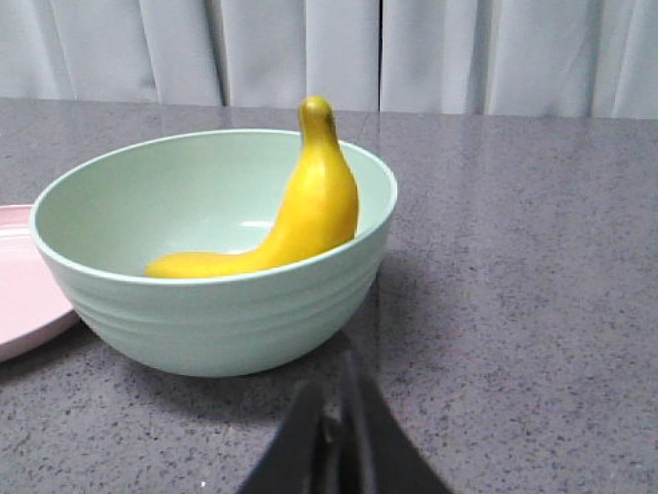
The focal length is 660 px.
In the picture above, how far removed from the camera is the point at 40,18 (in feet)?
2.671

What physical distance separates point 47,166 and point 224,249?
0.305 m

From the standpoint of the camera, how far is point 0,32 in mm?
845

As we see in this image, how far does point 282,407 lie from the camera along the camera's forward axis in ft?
1.146

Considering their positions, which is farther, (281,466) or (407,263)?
(407,263)

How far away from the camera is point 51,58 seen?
0.841m

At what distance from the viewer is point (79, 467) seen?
0.317 meters

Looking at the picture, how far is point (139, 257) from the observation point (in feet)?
1.399

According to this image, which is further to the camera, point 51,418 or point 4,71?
point 4,71

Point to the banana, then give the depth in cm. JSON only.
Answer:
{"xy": [290, 218], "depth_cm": 31.1}

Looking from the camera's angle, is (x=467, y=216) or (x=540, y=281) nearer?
(x=540, y=281)

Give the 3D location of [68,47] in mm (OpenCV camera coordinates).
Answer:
(-325, -249, 828)

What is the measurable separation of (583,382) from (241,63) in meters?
0.584

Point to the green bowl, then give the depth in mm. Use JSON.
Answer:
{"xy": [224, 312], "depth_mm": 292}

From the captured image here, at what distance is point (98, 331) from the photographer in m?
0.330

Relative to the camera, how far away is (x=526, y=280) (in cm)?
45.2

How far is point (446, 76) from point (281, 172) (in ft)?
1.239

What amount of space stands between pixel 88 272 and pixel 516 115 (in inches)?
23.34

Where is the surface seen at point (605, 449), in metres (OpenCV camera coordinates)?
(0.132, 0.097, 0.319)
